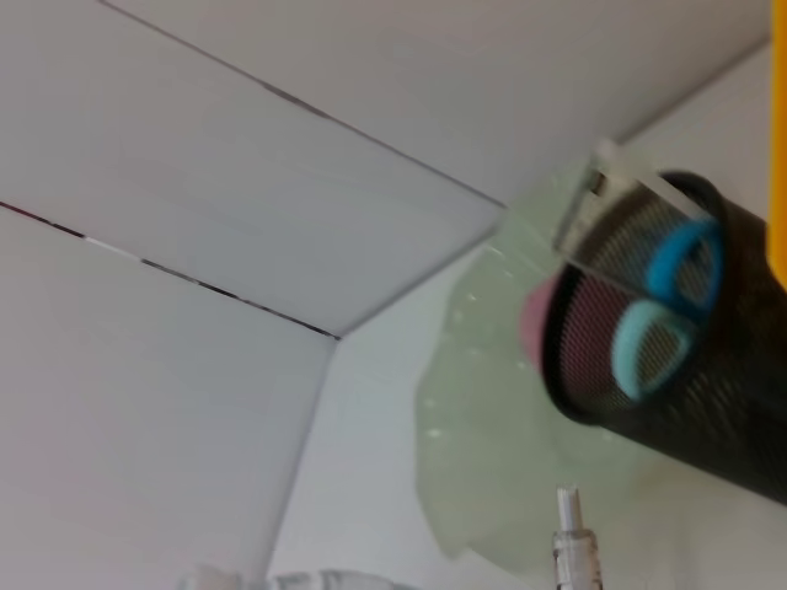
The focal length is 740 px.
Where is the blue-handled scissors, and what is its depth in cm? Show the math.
Pixel: (673, 312)
Endpoints: (625, 392), (715, 220)
Size in pixels = sqrt((715 - 625)**2 + (392 - 220)**2) = 194 px
Actual size ~ 5.2 cm
Distance = focal length * actual size / size in pixels = 740 * 5.2 / 194 = 19.8 cm
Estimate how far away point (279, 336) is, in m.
0.89
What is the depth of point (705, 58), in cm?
40.3
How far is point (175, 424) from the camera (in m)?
0.81
